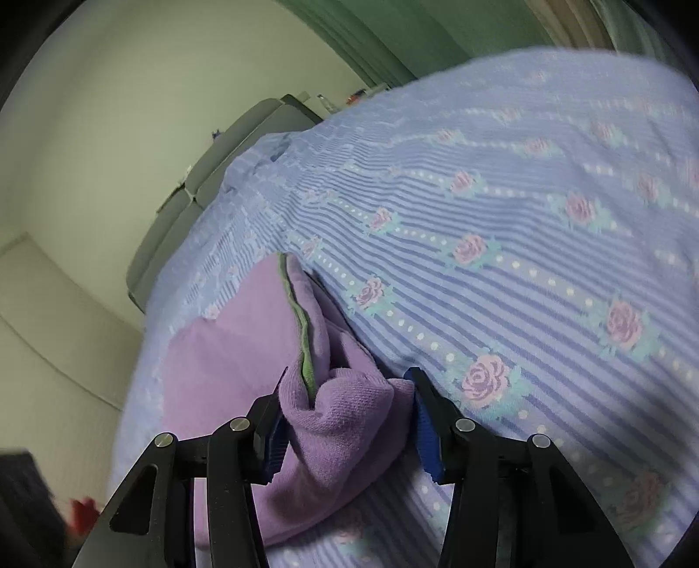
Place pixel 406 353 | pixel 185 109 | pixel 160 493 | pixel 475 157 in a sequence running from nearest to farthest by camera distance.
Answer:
pixel 160 493 < pixel 406 353 < pixel 475 157 < pixel 185 109

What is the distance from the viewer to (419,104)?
0.957 ft

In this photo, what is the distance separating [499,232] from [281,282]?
126mm

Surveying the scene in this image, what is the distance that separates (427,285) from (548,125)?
0.160 metres

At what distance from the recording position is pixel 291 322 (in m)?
0.132

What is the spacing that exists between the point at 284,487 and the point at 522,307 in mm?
117

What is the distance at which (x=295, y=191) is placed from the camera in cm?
37.3

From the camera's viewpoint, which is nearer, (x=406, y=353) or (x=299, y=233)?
(x=406, y=353)

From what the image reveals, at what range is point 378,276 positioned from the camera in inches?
6.28

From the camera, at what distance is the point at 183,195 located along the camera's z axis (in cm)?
147.7

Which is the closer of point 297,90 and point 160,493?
point 160,493

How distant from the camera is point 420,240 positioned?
0.154 meters

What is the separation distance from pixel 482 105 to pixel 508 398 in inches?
10.38

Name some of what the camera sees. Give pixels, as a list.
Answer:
- garment [227, 363]

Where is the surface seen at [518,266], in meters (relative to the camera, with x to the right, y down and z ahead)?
(0.075, -0.015, 0.106)

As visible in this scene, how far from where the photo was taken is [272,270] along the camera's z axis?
0.173 metres

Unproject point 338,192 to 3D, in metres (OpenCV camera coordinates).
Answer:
(-0.015, -0.112, 0.265)

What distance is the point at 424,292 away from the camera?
13.3 cm
